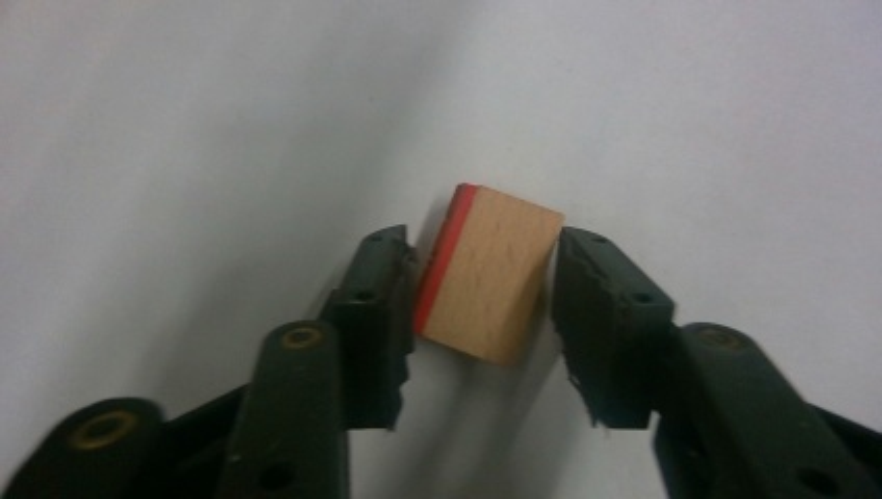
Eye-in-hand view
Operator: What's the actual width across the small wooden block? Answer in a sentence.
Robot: I'd say 24 millimeters.
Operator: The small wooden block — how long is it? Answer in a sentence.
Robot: My estimate is 35 millimeters.
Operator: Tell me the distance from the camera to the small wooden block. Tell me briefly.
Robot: About 97 millimeters from the camera.
